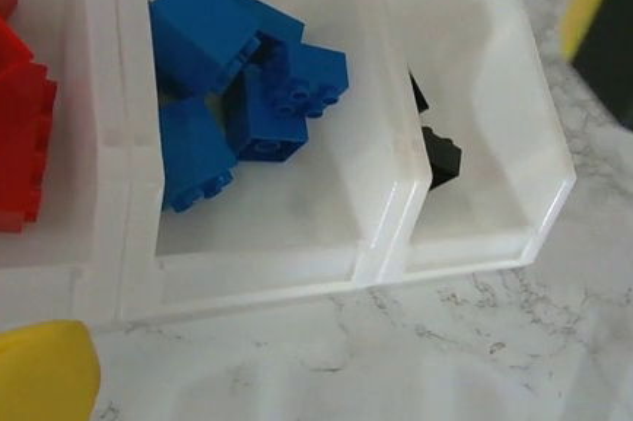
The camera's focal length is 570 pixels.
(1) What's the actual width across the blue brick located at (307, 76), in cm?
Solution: About 4.0 centimetres
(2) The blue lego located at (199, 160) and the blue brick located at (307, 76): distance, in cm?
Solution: About 6.3 centimetres
